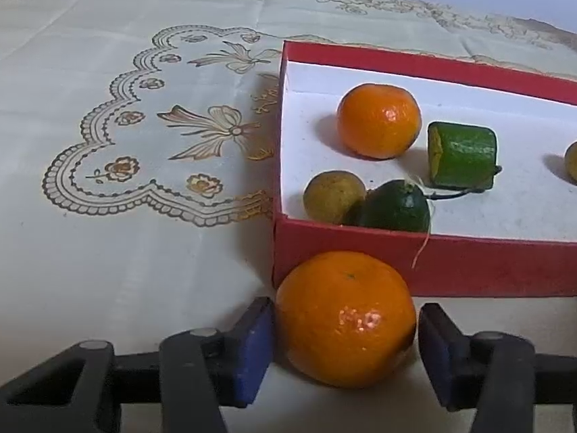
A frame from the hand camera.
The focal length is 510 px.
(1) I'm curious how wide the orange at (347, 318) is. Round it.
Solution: Looks like 4 centimeters.
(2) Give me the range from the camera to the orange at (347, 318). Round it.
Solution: The camera is 13 centimeters from the orange at (347, 318).
